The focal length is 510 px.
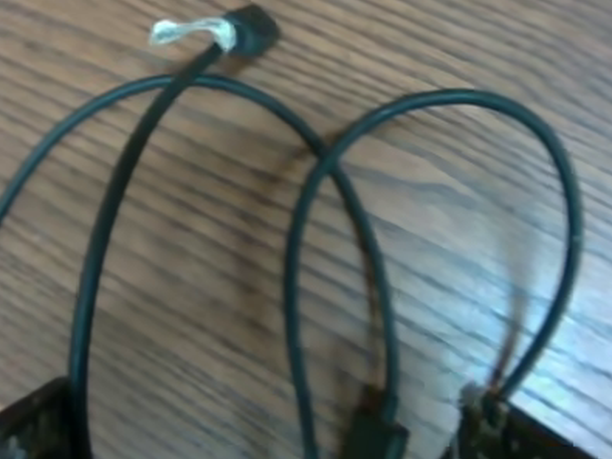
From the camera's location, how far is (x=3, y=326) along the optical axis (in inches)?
6.03

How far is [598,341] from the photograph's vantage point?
14.1cm

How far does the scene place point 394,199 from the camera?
0.15 metres

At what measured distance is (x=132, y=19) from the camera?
164 millimetres

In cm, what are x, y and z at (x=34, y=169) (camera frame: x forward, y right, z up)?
(16.0, -8.9, 2.0)

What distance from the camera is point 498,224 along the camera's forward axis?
147 millimetres

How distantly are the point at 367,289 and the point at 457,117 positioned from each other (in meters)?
0.06

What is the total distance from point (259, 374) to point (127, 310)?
0.04 meters

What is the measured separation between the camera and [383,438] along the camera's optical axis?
131mm

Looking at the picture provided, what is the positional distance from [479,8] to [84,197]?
13.6 centimetres

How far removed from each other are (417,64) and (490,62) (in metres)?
0.02

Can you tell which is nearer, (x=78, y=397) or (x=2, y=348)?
(x=78, y=397)

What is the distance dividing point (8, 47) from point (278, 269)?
0.12m

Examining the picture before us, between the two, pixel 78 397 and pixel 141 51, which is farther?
pixel 141 51

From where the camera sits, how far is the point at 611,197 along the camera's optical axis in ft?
0.48

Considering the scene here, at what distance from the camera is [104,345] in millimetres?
150

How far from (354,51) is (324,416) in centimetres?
10.9

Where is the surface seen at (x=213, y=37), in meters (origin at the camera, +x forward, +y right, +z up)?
(0.162, -0.030, 0.062)

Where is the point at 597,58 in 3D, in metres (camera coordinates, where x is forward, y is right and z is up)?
(0.151, 0.085, 0.050)

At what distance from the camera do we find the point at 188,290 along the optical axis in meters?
0.15

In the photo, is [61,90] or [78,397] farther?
[61,90]
